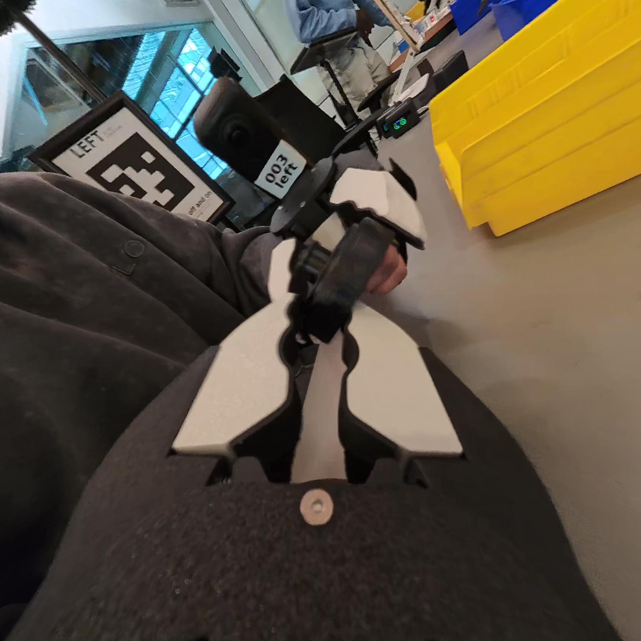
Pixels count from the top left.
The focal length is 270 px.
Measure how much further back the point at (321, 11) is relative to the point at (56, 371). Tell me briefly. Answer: About 53 inches further away.
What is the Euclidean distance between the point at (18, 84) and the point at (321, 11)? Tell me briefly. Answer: That's roughly 95 inches.
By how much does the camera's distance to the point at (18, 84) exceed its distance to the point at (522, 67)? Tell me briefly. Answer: By about 71 inches.
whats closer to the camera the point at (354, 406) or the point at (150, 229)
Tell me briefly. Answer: The point at (354, 406), I think.
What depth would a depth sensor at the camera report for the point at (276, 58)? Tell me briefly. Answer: Roughly 161 inches from the viewpoint.
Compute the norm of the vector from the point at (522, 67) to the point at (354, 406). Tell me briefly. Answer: Roughly 18 inches in a straight line.
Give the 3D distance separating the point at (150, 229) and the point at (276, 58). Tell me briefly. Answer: Roughly 212 inches.
